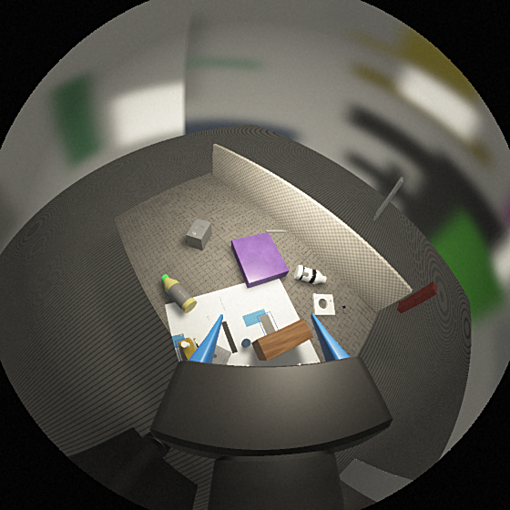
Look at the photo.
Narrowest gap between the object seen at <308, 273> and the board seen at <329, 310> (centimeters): 3.7
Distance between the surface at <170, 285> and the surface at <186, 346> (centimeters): 20.4
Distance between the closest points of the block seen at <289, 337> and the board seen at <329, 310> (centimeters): 10.5
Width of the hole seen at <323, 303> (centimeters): 4.2
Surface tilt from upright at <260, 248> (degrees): 90
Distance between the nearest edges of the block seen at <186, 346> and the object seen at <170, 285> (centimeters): 8.0
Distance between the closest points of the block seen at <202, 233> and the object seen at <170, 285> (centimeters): 15.9
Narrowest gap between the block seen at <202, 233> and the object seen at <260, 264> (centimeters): 10.0
